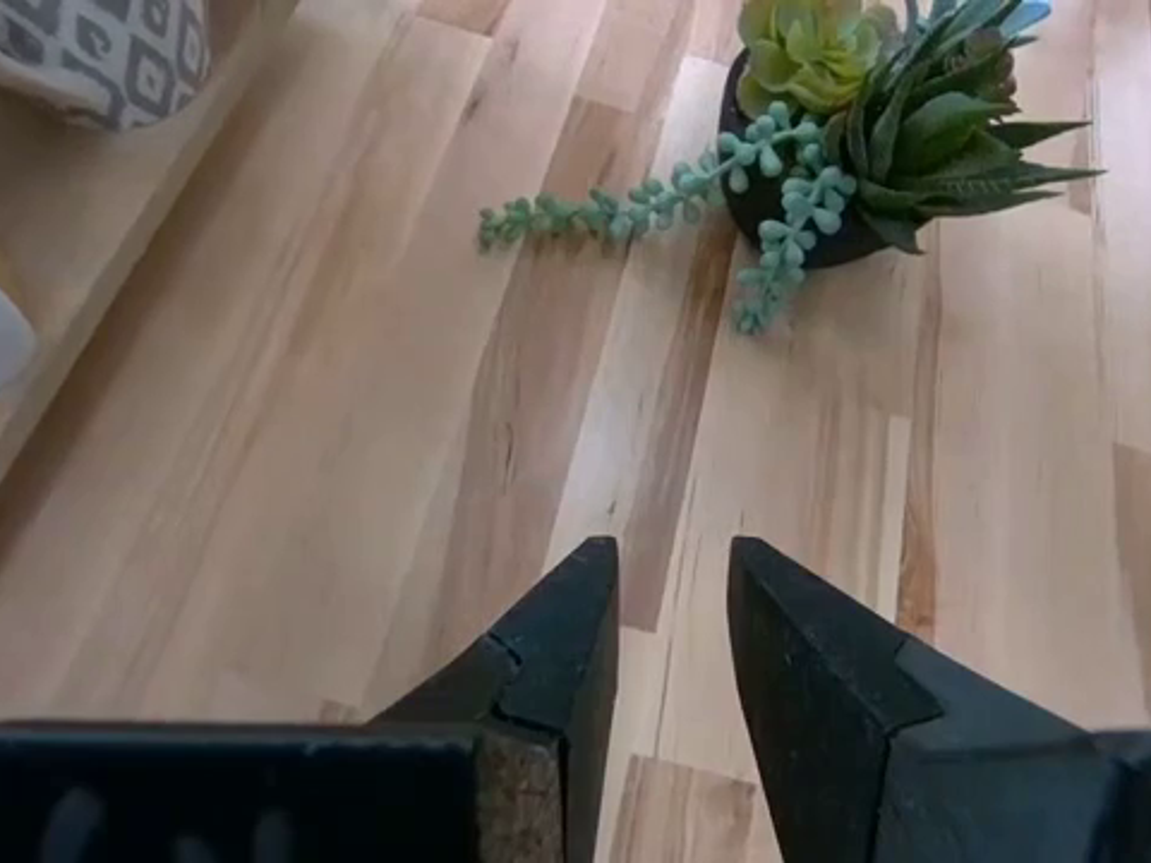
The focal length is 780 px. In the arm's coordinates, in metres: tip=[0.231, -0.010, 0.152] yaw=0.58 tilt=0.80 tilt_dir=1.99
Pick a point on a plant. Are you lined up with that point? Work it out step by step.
Plant: pixel (811, 44)
Where the gripper would land if lowered vertically: (563, 704)
Gap right in the image ≈ 0.079 m
Gap up in the image ≈ 0.226 m
Image right, in the arm's axes = (cos(yaw), sin(yaw)) = (cos(0.58), sin(0.58)) = (0.836, 0.548)
Image up, in the arm's axes = (-sin(yaw), cos(yaw)) = (-0.548, 0.836)
Move = gap right × image right + gap up × image up = 0.079 × (0.836, 0.548) + 0.226 × (-0.548, 0.836) = (-0.058, 0.232) m
New position = tip + move = (0.231, -0.010) + (-0.058, 0.232) = (0.173, 0.222) m
Length of the move = √((-0.058)² + 0.232²) = 0.239 m
Lined up (within 0.02 m)? 0.239 ≥ 0.02, so no
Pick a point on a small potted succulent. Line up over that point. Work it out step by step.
Small potted succulent: pixel (871, 145)
Where the gripper would land if lowered vertically: (563, 704)
Gap right in the image ≈ 0.092 m
Gap up in the image ≈ 0.174 m
Image right, in the arm's axes = (cos(yaw), sin(yaw)) = (cos(0.58), sin(0.58)) = (0.836, 0.548)
Image up, in the arm's axes = (-sin(yaw), cos(yaw)) = (-0.548, 0.836)
Move = gap right × image right + gap up × image up = 0.092 × (0.836, 0.548) + 0.174 × (-0.548, 0.836) = (-0.018, 0.196) m
New position = tip + move = (0.231, -0.010) + (-0.018, 0.196) = (0.213, 0.186) m
Length of the move = √((-0.018)² + 0.196²) = 0.197 m
Lined up before moving (within 0.02 m)? 0.197 ≥ 0.02, so no
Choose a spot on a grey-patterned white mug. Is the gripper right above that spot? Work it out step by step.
Grey-patterned white mug: pixel (109, 58)
Where the gripper would land if lowered vertically: (563, 704)
Gap right in the image ≈ -0.150 m
Gap up in the image ≈ 0.171 m
Image right, in the arm's axes = (cos(yaw), sin(yaw)) = (cos(0.58), sin(0.58)) = (0.836, 0.548)
Image up, in the arm's axes = (-sin(yaw), cos(yaw)) = (-0.548, 0.836)
Move = gap right × image right + gap up × image up = -0.150 × (0.836, 0.548) + 0.171 × (-0.548, 0.836) = (-0.219, 0.061) m
New position = tip + move = (0.231, -0.010) + (-0.219, 0.061) = (0.012, 0.051) m
Length of the move = √((-0.219)² + 0.061²) = 0.227 m
Lined up (within 0.02 m)? 0.227 ≥ 0.02, so no
